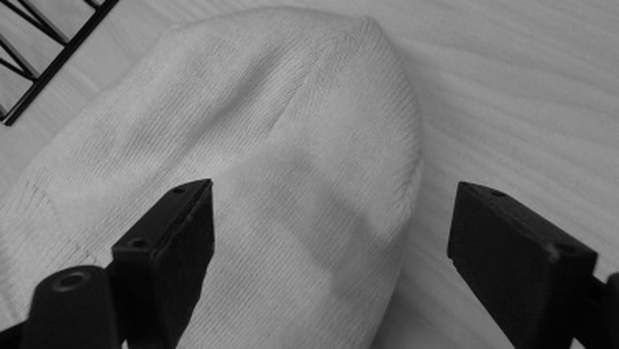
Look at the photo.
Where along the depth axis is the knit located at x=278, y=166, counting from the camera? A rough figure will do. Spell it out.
fifteen centimetres
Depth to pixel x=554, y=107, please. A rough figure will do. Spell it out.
sixteen centimetres
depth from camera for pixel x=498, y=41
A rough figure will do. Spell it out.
seventeen centimetres
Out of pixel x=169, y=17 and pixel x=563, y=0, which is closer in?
pixel x=563, y=0
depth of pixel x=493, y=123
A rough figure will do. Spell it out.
sixteen centimetres
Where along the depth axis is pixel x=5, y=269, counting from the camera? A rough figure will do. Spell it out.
seventeen centimetres
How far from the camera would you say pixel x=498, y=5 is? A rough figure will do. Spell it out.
seventeen centimetres
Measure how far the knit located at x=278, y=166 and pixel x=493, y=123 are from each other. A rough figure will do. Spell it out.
ten centimetres
